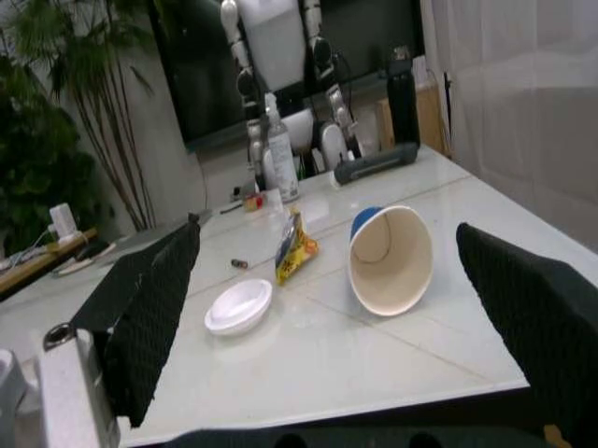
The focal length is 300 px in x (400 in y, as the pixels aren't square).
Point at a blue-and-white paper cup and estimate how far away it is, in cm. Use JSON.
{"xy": [391, 259], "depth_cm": 33.8}
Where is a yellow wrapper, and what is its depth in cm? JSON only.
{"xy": [297, 247], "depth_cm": 50.4}
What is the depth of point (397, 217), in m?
0.319
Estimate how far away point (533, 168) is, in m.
1.291
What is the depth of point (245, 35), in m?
1.104
